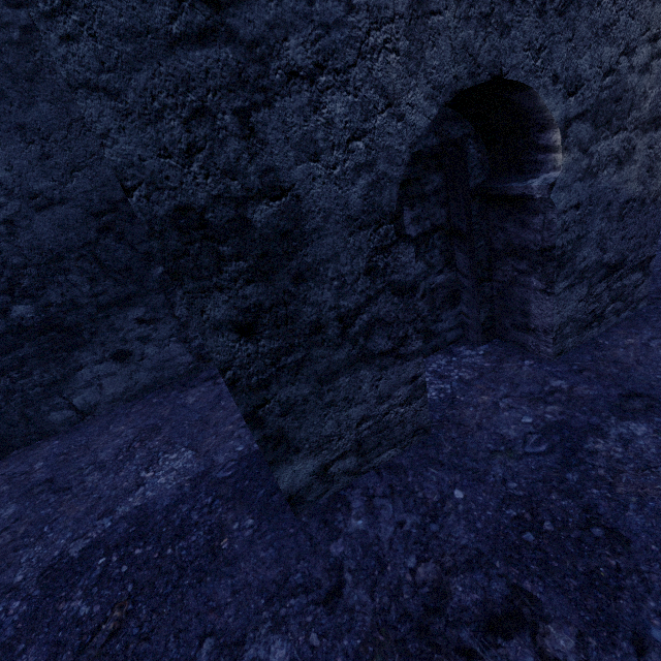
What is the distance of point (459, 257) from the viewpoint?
2.83m

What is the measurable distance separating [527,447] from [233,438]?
87.0 inches

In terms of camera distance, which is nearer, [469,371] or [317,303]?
[317,303]

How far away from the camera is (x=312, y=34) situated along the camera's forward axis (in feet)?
4.10

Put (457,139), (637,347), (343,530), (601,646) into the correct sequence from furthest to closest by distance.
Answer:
(637,347)
(457,139)
(343,530)
(601,646)

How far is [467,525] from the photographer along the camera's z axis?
1.76m

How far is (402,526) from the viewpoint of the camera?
1844 millimetres

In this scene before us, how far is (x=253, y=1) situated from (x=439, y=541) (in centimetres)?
246

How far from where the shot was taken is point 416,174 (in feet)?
8.05

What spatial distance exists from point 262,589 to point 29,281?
339 centimetres

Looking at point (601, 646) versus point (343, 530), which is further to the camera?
point (343, 530)

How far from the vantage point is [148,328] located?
3674mm

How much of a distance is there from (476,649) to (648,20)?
3331 mm

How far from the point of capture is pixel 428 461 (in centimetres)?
216

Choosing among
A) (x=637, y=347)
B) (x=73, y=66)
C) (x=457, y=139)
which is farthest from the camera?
(x=637, y=347)

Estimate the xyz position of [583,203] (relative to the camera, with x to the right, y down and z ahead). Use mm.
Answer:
(1659, -831, 2172)

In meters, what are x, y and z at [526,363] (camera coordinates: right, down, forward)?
(1.61, 0.27, 2.71)

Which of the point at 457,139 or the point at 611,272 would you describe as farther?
the point at 611,272

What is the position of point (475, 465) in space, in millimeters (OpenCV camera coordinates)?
(899, 835, 2047)

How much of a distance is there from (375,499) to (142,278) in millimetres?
3124

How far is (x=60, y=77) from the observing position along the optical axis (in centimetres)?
276

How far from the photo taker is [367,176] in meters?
1.52

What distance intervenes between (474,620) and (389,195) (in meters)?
1.94
